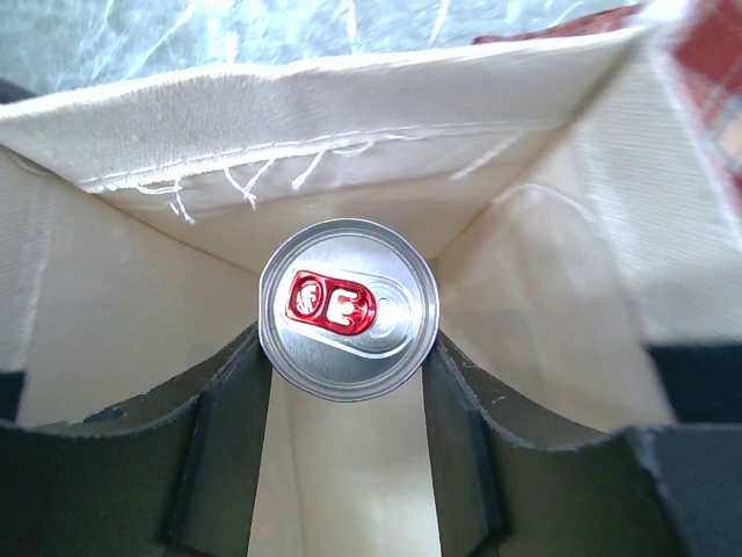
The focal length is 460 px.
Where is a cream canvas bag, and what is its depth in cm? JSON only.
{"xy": [542, 168], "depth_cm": 12.4}
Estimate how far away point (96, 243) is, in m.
0.122
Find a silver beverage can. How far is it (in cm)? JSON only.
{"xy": [349, 293], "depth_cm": 12.7}
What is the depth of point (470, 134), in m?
0.108
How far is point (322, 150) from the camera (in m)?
0.109
